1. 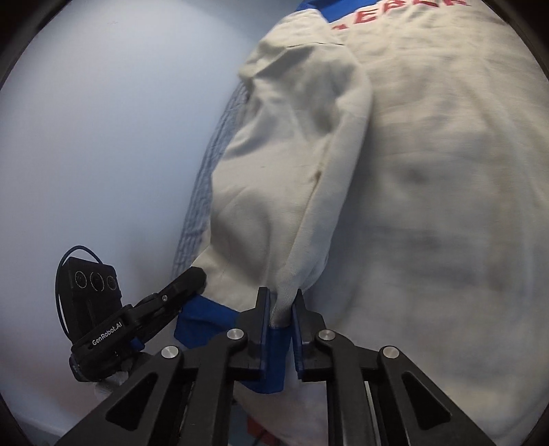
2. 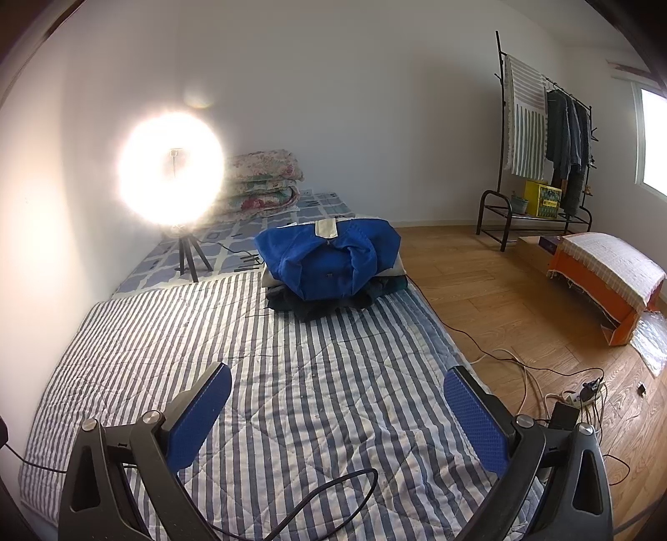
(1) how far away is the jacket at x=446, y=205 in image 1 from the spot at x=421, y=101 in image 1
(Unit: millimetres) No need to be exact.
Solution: 82 mm
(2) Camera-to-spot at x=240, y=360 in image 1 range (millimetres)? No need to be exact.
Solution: 68 mm
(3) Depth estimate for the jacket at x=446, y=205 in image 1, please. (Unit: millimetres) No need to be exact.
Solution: 87 mm
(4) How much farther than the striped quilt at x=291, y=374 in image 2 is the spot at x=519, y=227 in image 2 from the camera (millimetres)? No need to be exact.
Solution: 1397 mm
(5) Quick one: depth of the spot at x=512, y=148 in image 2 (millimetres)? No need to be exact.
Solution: 1327 mm
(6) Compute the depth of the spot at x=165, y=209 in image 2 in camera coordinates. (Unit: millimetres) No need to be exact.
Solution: 633 mm
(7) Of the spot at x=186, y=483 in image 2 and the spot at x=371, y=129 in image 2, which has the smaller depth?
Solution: the spot at x=186, y=483 in image 2
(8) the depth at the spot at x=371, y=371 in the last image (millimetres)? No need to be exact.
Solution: 382 mm
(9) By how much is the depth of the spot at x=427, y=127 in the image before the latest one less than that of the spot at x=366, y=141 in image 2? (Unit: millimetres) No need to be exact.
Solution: 1468 mm
